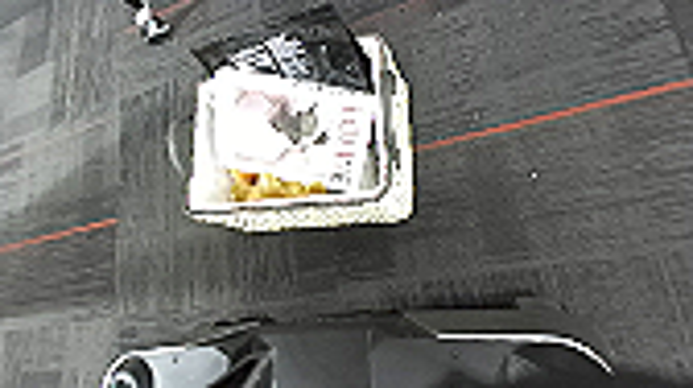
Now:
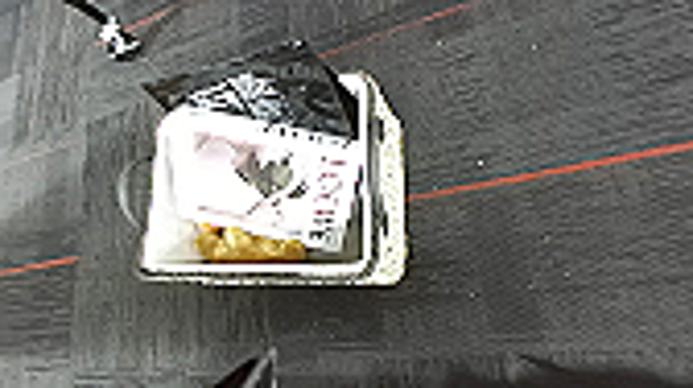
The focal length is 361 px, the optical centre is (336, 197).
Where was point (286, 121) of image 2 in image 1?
[312, 77]
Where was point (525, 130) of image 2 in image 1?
[515, 85]
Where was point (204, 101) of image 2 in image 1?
[240, 63]
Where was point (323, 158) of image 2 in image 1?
[344, 108]
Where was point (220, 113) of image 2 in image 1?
[255, 72]
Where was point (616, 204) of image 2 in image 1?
[591, 142]
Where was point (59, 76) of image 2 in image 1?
[93, 60]
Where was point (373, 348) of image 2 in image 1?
[386, 276]
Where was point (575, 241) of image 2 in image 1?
[556, 175]
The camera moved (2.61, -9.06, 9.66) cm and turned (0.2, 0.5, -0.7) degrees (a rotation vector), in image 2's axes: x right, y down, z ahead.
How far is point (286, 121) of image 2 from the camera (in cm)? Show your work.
Same point in image 1: (312, 77)
Lens distortion: small
Without the rotation = (312, 77) rotated by (-0.2, -0.5, 0.7) degrees = (310, 78)
Parallax in y = 78 - 121 = -43 px
Pixels from centre = 78 - 197 = -119 px
Depth = (focal length * move down - pixels from centre * move ahead) / parallax = (361 * (-9.06) - (-119) * 9.66) / (-43) = (-3270.66 - (-1149.54)) / (-43) = -2121.12 / (-43) = 49.3 cm
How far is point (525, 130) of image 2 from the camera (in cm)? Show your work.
Same point in image 1: (515, 85)
Lens distortion: small
Without the rotation = (515, 85) rotated by (-0.2, -0.5, 0.7) degrees = (512, 89)
Parallax in y = 89 - 130 = -41 px
Pixels from centre = 89 - 197 = -108 px
Depth = (focal length * move down - pixels from centre * move ahead) / parallax = (361 * (-9.06) - (-108) * 9.66) / (-41) = (-3270.66 - (-1043.28)) / (-41) = -2227.38 / (-41) = 54.3 cm
